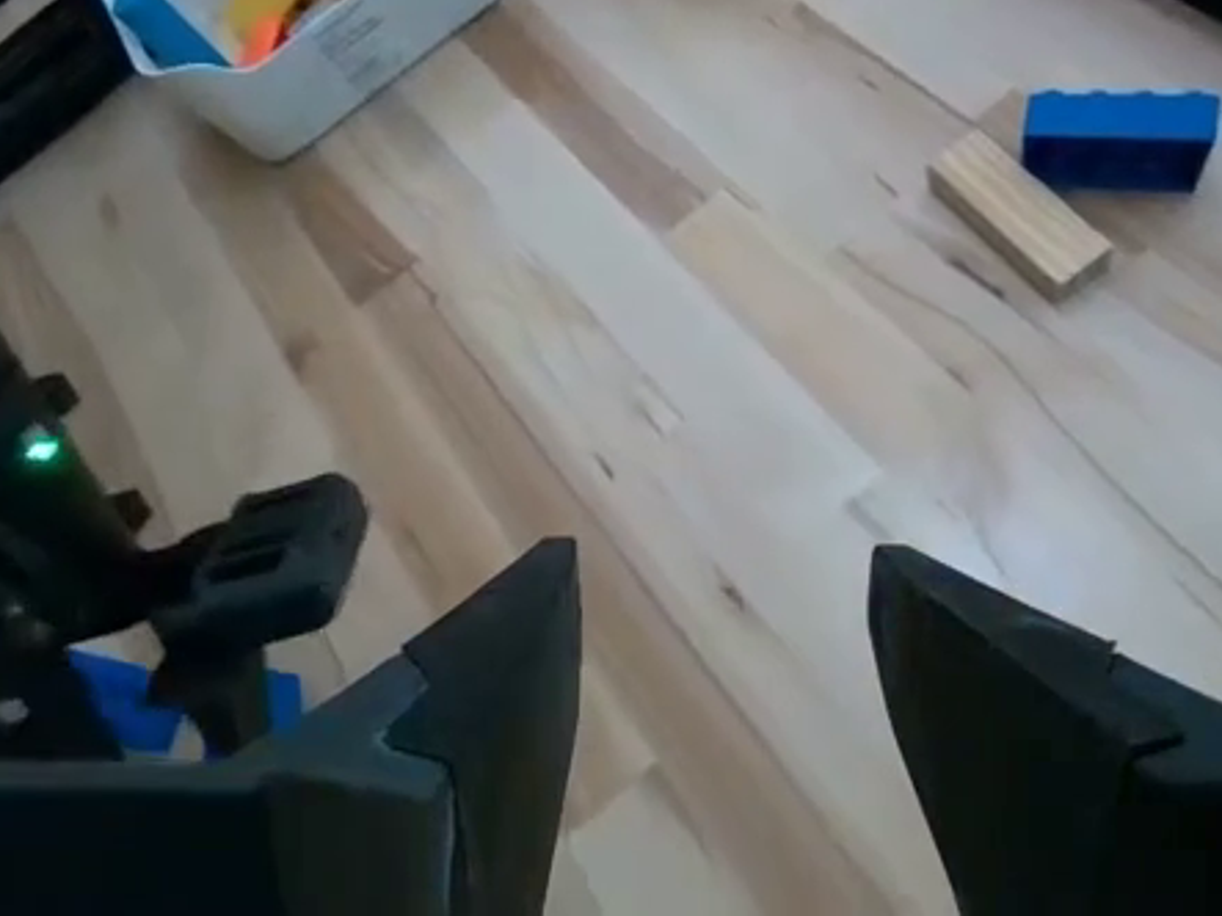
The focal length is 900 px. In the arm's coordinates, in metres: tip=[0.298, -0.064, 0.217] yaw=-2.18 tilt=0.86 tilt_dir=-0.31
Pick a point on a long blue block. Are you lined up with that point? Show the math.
Long blue block: pixel (1118, 142)
Where the gripper would land, going straight down: (888, 759)
Offset right in the image ≈ 0.108 m
Offset up in the image ≈ 0.205 m
Image right, in the arm's axes = (cos(yaw), sin(yaw)) = (cos(-2.18), sin(-2.18)) = (-0.572, -0.820)
Image up, in the arm's axes = (-sin(yaw), cos(yaw)) = (0.820, -0.572)
Move = offset right · image right + offset up · image up = 0.108 · (-0.572, -0.820) + 0.205 · (0.820, -0.572) = (0.106, -0.206) m
Target = tip + move = (0.298, -0.064) + (0.106, -0.206) = (0.404, -0.270) m
Length of the move = √(0.106² + (-0.206)²) = 0.232 m
Lined up (within 0.02 m)? 0.232 ≥ 0.02, so no
